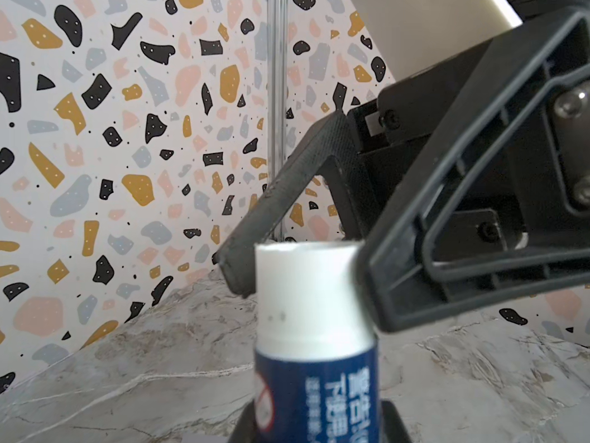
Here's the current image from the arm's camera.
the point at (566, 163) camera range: 9.3 cm
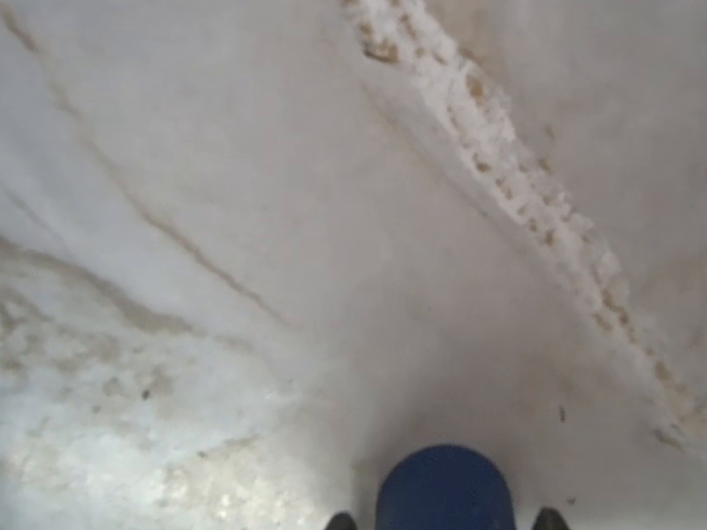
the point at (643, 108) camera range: 7.9 cm
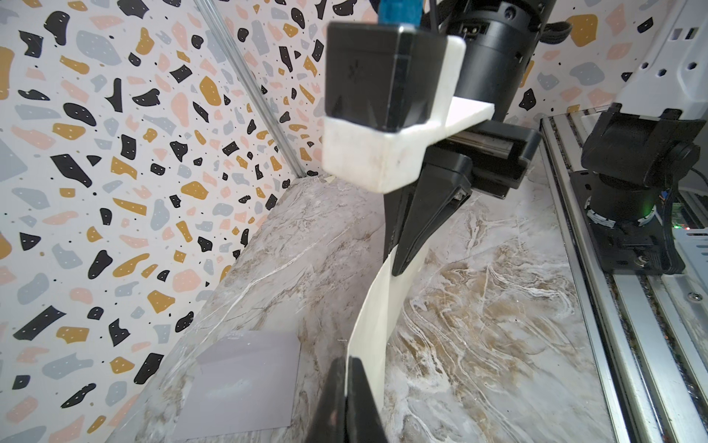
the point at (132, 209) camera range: 50.7 cm
